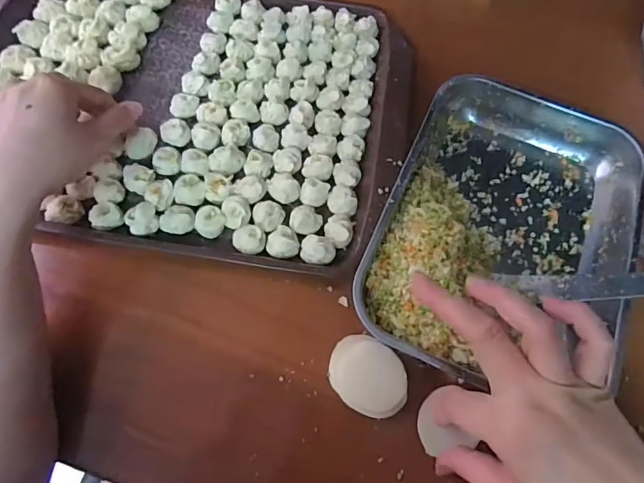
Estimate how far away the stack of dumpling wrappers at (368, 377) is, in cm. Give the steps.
Edges: (367, 335), (368, 417)
Actual size ≈ 5.8 cm
Apparent size = √((368 − 367)² + (417 − 335)²) = 82 px
Focal length ≈ 440 px
Distance from the camera = focal length × actual size / apparent size = 440 × 5.8 / 82 = 31.1 cm
